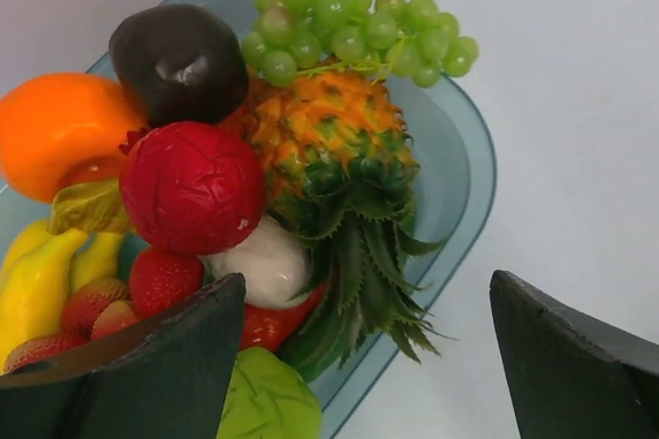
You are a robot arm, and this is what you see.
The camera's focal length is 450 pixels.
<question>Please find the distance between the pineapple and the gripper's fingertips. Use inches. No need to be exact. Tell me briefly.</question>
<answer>From the end effector fingertips to the pineapple it is 4 in.</answer>
